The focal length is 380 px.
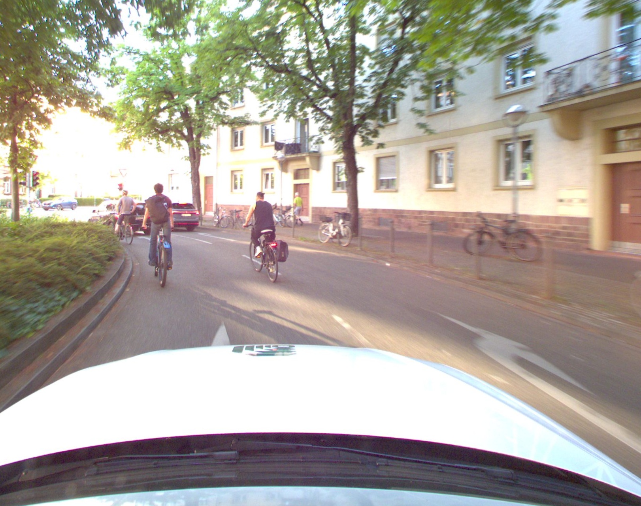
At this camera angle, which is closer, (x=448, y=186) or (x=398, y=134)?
(x=448, y=186)

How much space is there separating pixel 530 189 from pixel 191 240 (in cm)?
1135

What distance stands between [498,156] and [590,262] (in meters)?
5.10

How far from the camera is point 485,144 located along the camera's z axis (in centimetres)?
1396

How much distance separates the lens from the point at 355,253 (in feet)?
37.4

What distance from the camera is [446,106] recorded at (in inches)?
606

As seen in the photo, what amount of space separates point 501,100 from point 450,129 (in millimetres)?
2174

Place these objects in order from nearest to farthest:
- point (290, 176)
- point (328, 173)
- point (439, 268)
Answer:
point (439, 268) < point (328, 173) < point (290, 176)

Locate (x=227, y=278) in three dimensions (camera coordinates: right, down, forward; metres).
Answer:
(-1.88, 0.50, 7.55)

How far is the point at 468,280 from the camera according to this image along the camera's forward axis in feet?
25.7

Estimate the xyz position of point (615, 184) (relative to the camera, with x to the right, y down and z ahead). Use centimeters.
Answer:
(736, -182, 1097)

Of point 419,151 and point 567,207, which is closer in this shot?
point 567,207

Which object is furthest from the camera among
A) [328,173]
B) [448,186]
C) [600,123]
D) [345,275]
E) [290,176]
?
[290,176]

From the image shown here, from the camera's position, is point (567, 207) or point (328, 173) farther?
point (328, 173)

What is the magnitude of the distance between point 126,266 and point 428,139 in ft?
41.8

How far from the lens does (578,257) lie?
34.5ft

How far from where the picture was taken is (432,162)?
16206 millimetres

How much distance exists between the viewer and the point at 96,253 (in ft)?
21.6

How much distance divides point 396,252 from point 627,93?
6.29 m

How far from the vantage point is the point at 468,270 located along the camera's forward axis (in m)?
8.87

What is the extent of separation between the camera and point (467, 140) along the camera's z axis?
14.5 meters

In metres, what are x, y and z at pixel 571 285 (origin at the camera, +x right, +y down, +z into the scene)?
(4.19, 0.48, 7.50)

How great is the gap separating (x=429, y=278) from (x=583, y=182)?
20.6 ft
